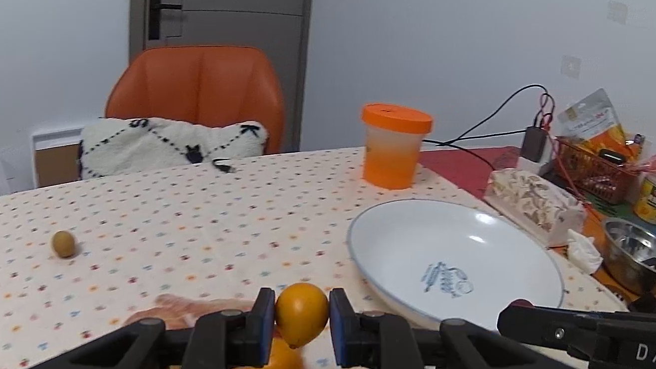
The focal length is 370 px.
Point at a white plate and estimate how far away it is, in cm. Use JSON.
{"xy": [433, 259], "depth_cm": 35.4}
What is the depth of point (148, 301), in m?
0.276
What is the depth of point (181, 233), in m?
0.373
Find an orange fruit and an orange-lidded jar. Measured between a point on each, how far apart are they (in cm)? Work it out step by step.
Orange fruit: pixel (301, 308), depth ≈ 13.3 cm
Orange-lidded jar: pixel (395, 128), depth ≈ 47.5 cm
Gap across the image ≈ 18.7 cm
Depth gap = 47.5 − 13.3 = 34.2 cm
Straight-line distance = √(gap across the image² + depth gap²) = √(18.7² + 34.2²) = 39.0 cm
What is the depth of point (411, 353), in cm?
8.0
